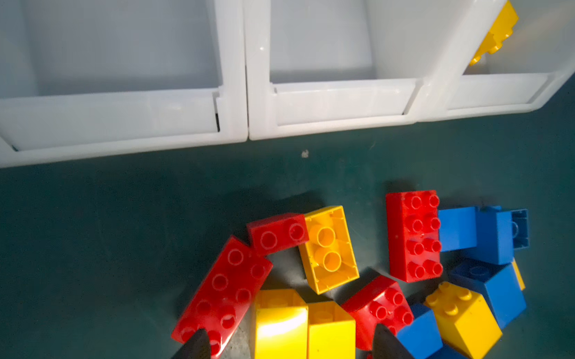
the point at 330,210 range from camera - 155 millimeters
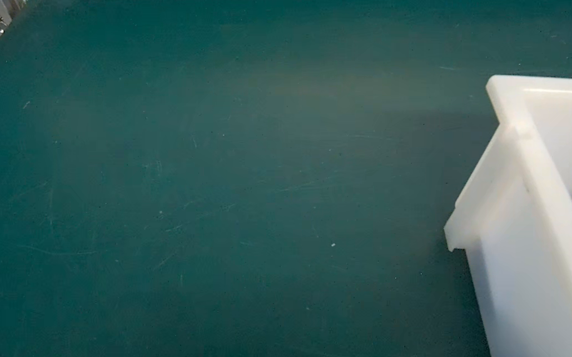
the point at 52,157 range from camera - 239 millimeters
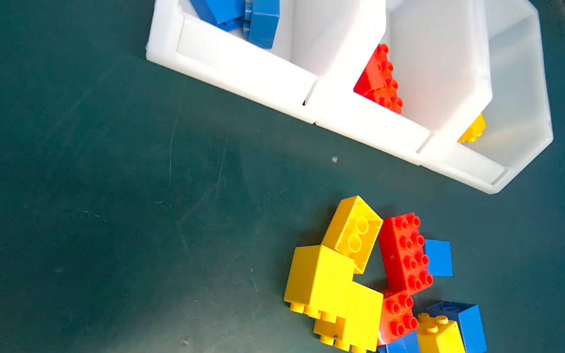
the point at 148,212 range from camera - 169 millimeters
